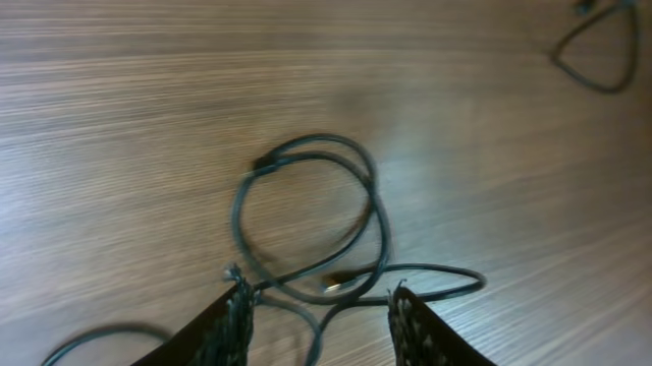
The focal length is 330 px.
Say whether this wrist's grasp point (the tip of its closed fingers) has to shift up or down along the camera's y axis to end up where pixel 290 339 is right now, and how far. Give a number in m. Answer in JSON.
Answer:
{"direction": "down", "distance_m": 0.099}

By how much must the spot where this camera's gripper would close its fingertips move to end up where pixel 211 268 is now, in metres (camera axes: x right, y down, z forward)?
(-0.087, 0.031, 0.155)

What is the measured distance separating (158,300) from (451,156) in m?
0.291

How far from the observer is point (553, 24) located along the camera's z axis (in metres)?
0.381

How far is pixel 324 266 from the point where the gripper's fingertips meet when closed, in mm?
197

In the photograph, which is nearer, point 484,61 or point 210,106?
point 210,106

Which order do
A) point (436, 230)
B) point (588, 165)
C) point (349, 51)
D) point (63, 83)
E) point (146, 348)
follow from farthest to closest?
point (588, 165)
point (436, 230)
point (349, 51)
point (146, 348)
point (63, 83)

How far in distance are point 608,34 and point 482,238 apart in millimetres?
326

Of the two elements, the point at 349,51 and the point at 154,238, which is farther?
the point at 349,51

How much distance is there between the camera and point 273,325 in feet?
0.899

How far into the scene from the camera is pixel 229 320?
0.073 m

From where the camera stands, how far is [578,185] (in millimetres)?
425

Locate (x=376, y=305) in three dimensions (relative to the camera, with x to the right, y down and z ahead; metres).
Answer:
(0.047, 0.116, 0.314)

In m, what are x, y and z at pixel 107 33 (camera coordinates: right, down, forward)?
(-0.143, -0.098, 0.212)

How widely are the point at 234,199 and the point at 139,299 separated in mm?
96

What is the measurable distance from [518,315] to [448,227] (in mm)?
168

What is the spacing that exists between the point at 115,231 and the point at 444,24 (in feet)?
1.092

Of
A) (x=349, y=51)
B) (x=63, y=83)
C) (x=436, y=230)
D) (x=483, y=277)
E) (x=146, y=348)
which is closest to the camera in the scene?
(x=63, y=83)

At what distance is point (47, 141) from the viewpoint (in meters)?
0.205

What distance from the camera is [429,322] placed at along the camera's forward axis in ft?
0.234

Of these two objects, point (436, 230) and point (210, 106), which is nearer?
point (210, 106)

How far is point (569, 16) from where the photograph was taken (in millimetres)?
391

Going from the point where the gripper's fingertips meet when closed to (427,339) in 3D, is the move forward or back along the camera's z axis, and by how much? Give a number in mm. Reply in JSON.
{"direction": "back", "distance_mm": 29}

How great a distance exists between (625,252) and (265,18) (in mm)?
588

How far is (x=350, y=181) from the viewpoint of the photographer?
0.292 meters

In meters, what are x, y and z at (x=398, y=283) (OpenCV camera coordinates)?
(0.070, 0.097, 0.323)

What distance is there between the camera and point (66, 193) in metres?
0.210
